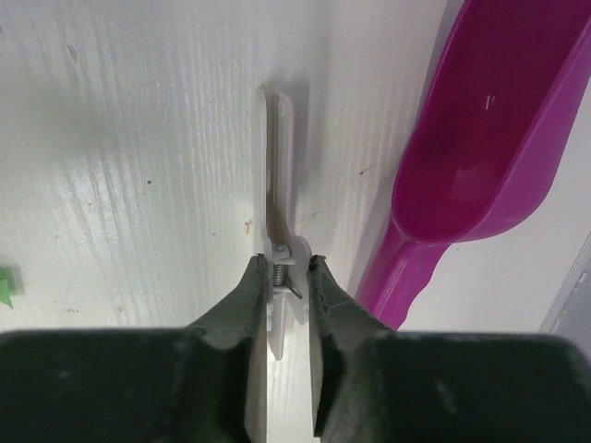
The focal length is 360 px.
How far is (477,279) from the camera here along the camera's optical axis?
220mm

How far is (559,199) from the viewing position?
0.197 m

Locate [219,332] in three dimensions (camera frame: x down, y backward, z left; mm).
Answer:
(23, -74, 16)

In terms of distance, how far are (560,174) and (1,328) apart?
0.309m

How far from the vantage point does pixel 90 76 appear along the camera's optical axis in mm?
136

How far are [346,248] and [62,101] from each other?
0.472ft

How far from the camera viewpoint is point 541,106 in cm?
10.1

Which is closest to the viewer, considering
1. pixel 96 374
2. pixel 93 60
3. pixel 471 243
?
pixel 96 374

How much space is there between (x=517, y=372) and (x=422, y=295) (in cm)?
19.9

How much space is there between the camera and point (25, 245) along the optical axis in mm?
168

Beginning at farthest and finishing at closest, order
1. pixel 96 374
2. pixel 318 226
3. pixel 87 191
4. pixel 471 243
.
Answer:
pixel 471 243, pixel 318 226, pixel 87 191, pixel 96 374

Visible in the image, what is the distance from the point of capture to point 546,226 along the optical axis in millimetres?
206

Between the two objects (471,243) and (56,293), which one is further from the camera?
(471,243)

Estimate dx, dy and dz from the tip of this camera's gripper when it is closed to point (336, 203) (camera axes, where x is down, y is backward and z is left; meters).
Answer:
(-0.026, -0.029, -0.022)

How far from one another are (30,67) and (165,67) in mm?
49

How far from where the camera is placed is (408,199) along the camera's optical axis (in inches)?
6.27

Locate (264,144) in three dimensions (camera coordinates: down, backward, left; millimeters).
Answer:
(-34, -157, 13)

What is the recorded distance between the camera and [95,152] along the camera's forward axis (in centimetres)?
15.0

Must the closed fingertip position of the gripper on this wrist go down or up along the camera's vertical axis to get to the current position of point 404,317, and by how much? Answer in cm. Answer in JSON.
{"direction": "down", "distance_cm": 3.2}

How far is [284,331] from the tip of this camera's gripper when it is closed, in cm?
8.6

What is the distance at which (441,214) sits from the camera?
14.3 centimetres

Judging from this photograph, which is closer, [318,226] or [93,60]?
[93,60]

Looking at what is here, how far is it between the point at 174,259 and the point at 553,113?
165mm

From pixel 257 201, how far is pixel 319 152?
1.45 inches

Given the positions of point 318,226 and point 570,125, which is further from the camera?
point 318,226

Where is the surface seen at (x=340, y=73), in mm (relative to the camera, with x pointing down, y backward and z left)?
(-61, -147, -18)

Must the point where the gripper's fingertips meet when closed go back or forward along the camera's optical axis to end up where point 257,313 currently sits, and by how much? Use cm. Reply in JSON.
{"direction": "back", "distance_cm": 6.2}
